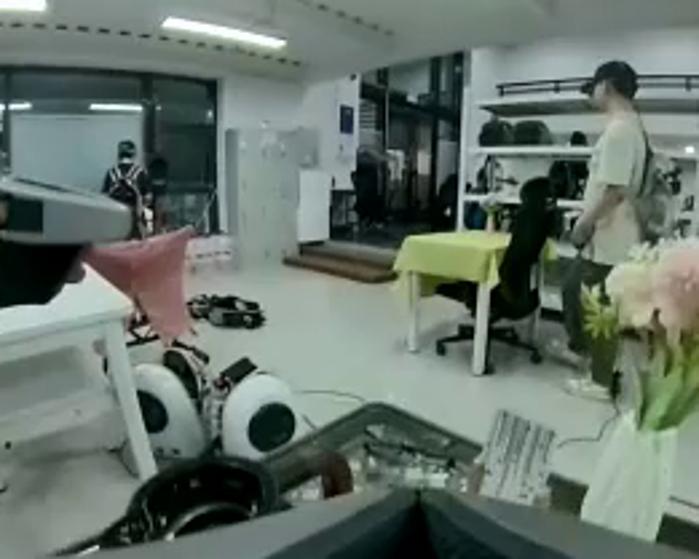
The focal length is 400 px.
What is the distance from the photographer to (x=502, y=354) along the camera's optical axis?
2.434 meters

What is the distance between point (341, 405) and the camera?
1.941 metres

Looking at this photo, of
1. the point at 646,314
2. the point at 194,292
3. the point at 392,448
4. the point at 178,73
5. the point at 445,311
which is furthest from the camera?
the point at 178,73

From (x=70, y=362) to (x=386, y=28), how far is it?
14.294 ft

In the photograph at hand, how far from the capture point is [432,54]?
4.186 m

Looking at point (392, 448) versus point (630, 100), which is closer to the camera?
point (392, 448)

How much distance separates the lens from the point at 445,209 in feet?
16.635

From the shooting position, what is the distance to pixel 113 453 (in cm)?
156.8

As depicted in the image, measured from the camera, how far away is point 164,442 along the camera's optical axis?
1.491 m

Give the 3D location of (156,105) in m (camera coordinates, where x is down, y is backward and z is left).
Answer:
(-2.230, -4.929, 2.533)

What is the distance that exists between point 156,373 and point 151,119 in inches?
181.22

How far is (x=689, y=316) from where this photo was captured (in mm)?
227

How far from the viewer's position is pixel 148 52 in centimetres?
441.5

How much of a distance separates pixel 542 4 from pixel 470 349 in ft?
9.669

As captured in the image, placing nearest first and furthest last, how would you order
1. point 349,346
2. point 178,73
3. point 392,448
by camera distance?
1. point 392,448
2. point 349,346
3. point 178,73

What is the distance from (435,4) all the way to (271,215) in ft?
10.931

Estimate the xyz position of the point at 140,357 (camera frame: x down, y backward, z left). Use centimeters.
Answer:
(45.3, -234.0, 126.4)

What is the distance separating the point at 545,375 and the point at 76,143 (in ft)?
17.862

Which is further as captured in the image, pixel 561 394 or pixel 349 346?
pixel 349 346

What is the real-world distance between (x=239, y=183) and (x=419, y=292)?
11.683ft

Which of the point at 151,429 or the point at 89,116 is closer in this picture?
the point at 151,429

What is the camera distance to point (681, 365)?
9.08 inches

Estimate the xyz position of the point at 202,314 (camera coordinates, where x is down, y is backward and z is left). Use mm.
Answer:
(281, -3328, 1224)
